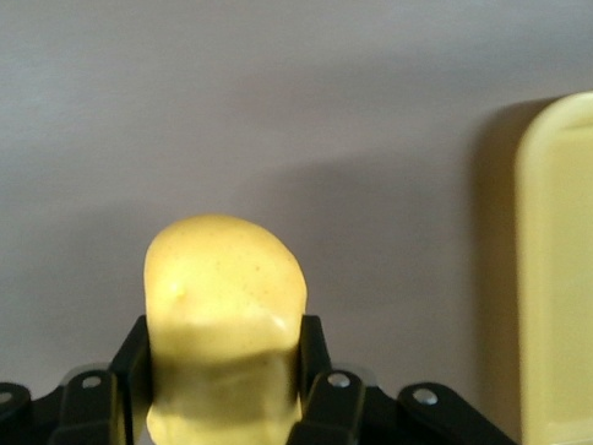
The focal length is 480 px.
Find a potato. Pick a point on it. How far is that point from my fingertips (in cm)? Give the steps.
Where the fingertips would meet: pixel (228, 361), depth ≈ 16.4 cm
Potato: pixel (224, 293), depth ≈ 13.6 cm
Forward = object depth - fingertip depth = 13.6 - 16.4 = -2.8 cm
Right of the fingertips ≈ 0.1 cm
Down from the fingertips ≈ -3.0 cm
Total distance = sqrt(forward^2 + right^2 + down^2) = sqrt((-2.8)^2 + 0.1^2 + (-3.0)^2) = 4.1 cm
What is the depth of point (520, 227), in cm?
26.4
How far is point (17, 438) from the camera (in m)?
0.10
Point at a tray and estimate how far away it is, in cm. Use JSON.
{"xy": [586, 275], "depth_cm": 27.5}
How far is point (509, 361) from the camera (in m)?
0.29
